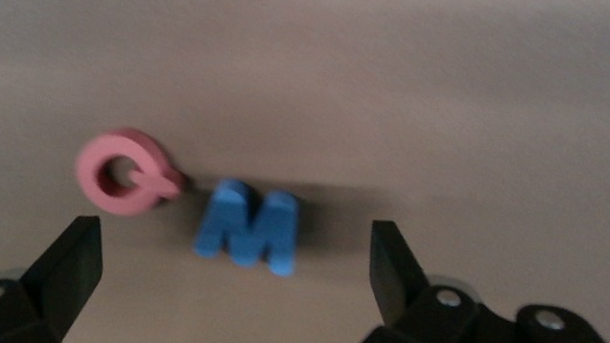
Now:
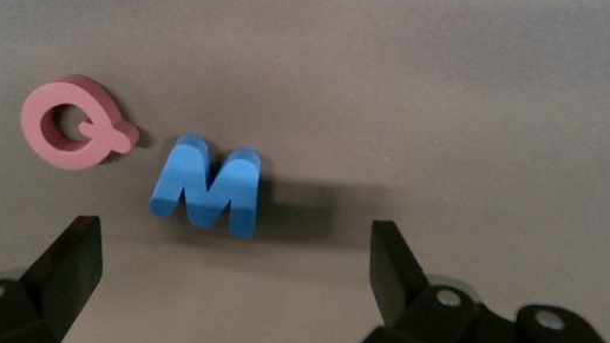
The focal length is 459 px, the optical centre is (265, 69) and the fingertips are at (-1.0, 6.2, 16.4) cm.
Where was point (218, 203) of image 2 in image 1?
[258, 243]
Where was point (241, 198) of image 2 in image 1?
[278, 237]
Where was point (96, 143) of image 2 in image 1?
[145, 189]
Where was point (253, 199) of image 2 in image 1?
[288, 236]
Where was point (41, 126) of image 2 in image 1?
[95, 175]
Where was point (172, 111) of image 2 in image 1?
[207, 150]
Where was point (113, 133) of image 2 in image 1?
[161, 181]
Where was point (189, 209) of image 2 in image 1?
[232, 250]
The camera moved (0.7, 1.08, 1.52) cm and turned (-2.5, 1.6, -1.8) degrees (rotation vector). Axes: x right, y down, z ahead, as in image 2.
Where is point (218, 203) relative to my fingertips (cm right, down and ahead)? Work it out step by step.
In image 1: (258, 243)
Lens distortion: small
Corrected for the turn = (258, 243) rotated by (2.5, -1.6, 1.8) degrees = (240, 220)
Disparity in x = 240 − 218 = 22 px
Pixels from centre = 240 − 265 = -25 px
Depth = (focal length × move right − pixels from centre × move ahead) / disparity = (459 × 0.7 − (-25) × 1.52) / 22 = (321.3 − (-38)) / 22 = 359.3 / 22 = 16.3 cm
Right of the camera = (x − centre x) × depth / focal length = (218 − 265) × 16.3 / 459 = -1.7 cm
Down from the camera = (y − centre y) × depth / focal length = (203 − 69) × 16.3 / 459 = 4.8 cm
From the fingertips = (right, down, depth) − fingertips = (-1.7, 4.8, 16.3) − (-1.0, 6.2, 16.4) = (-0.7, -1.4, -0.1) cm
Between the fingers? maybe
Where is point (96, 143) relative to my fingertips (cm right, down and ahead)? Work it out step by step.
In image 1: (145, 189)
Lens distortion: small
Corrected for the turn = (145, 189) rotated by (2.5, -1.6, 1.8) degrees = (129, 165)
Disparity in x = 129 − 96 = 33 px
Pixels from centre = 129 − 265 = -136 px
Depth = (focal length × move right − pixels from centre × move ahead) / disparity = (459 × 0.7 − (-136) × 1.52) / 33 = (321.3 − (-206.72)) / 33 = 528.02 / 33 = 16.0 cm
Right of the camera = (x − centre x) × depth / focal length = (96 − 265) × 16.0 / 459 = -5.9 cm
Down from the camera = (y − centre y) × depth / focal length = (143 − 69) × 16.0 / 459 = 2.6 cm
From the fingertips = (right, down, depth) − fingertips = (-5.9, 2.6, 16.0) − (-1.0, 6.2, 16.4) = (-4.9, -3.6, -0.4) cm
Between the fingers? no
